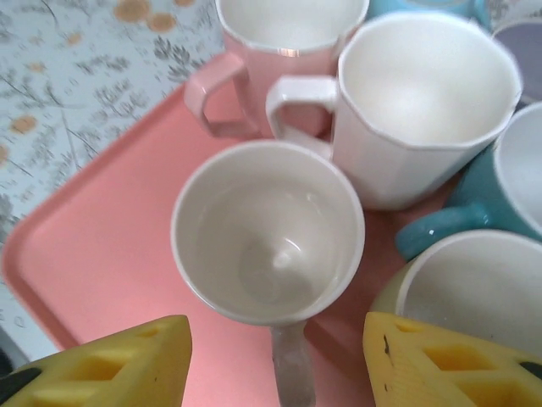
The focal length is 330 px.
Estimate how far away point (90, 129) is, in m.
0.287
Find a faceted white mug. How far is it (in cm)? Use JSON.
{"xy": [423, 94], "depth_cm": 19.3}
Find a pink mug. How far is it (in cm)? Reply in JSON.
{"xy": [288, 25], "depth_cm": 21.5}
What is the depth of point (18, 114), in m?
0.296
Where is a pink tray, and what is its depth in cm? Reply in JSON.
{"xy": [102, 246], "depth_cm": 24.0}
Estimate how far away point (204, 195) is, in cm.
15.0
